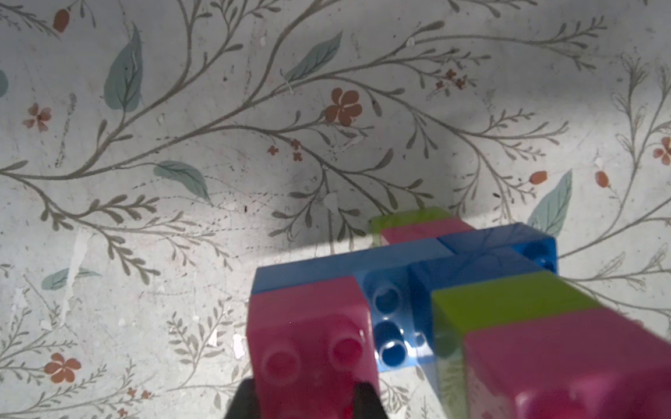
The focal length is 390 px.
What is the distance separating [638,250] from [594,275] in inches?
0.95

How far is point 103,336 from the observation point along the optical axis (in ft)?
0.563

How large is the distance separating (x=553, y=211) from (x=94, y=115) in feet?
0.678

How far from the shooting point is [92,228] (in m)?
0.163

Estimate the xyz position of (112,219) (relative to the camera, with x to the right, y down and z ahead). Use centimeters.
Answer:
(-9.5, 0.4, 16.3)

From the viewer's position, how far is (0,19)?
0.473 ft

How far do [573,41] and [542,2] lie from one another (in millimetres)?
22

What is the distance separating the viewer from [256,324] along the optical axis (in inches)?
3.89

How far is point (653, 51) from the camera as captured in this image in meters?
0.181

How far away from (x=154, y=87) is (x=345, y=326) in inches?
4.79

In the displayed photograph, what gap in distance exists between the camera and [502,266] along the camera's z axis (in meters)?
0.111

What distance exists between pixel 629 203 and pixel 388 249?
0.448 ft

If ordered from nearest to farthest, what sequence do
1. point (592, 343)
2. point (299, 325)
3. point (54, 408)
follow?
point (592, 343) → point (299, 325) → point (54, 408)

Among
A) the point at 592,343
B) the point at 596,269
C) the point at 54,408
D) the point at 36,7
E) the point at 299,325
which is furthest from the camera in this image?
the point at 596,269

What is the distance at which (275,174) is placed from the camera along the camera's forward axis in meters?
0.169

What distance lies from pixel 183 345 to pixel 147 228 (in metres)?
0.052

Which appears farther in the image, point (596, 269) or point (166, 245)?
point (596, 269)

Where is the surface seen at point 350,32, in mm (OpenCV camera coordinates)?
(6, -70, 162)

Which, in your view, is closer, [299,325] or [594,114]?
[299,325]

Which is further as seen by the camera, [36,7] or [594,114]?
[594,114]

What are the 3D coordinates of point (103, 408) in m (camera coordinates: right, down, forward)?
(-0.105, 0.084, 0.178)

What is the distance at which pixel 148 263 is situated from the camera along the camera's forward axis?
16.9cm

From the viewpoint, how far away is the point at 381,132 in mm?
172
